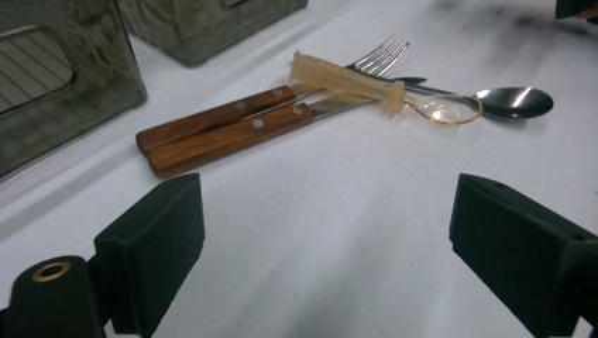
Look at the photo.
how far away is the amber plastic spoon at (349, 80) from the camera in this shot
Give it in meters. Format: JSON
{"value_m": 0.20}
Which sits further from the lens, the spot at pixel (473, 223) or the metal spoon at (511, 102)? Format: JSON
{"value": "metal spoon at (511, 102)"}
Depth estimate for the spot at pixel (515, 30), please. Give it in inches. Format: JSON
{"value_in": 12}
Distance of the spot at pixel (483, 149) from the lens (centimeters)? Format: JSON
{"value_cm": 20}
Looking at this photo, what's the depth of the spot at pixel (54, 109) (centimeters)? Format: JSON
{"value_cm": 15}
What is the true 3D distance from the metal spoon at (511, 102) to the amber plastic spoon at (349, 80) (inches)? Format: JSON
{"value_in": 5}
